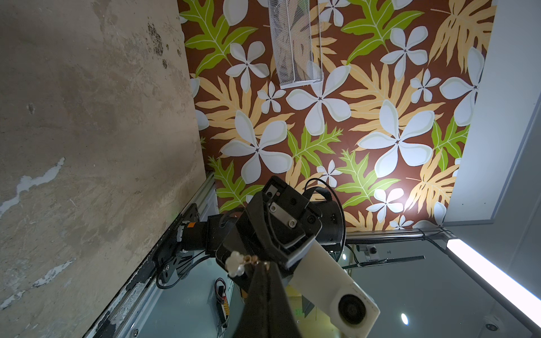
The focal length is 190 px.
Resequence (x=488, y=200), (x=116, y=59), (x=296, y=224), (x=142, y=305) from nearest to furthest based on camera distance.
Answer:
(x=296, y=224) < (x=116, y=59) < (x=142, y=305) < (x=488, y=200)

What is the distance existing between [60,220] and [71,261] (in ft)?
0.161

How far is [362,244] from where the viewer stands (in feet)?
2.543

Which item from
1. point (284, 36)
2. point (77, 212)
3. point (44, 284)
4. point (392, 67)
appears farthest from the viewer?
point (392, 67)

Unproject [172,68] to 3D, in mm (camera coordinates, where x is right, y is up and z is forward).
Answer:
(-241, 228, 475)

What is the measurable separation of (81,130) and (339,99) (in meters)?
0.654

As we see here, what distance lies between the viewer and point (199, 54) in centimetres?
62.6

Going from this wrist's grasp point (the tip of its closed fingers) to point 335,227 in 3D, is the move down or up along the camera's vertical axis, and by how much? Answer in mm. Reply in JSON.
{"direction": "down", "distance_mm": 26}

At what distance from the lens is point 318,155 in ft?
2.317

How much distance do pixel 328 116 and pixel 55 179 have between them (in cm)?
66.3

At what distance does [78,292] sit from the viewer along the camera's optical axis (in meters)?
0.229

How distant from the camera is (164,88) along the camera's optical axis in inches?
17.10

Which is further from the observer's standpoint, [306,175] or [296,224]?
[306,175]

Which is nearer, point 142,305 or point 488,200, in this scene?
point 142,305

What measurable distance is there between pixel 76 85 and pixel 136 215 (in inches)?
7.82

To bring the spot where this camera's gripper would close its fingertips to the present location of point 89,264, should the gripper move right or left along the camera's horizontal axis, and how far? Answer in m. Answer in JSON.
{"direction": "left", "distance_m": 0.231}

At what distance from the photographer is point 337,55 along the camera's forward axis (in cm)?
61.4

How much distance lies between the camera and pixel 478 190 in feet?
2.436

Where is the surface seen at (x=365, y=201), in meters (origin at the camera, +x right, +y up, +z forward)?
(0.384, -0.131, 0.755)

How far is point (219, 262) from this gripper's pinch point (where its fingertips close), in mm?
104

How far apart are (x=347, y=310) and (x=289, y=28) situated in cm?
63.1

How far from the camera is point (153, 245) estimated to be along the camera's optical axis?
0.372 m

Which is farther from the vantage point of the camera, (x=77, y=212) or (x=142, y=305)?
(x=142, y=305)

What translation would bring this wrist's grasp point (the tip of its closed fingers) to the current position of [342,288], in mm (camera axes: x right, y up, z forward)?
(63, -48, 68)

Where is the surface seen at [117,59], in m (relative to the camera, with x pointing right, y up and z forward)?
(-0.243, 0.160, 0.303)

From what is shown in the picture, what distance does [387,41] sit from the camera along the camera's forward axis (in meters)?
0.599

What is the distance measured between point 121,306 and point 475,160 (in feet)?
3.628
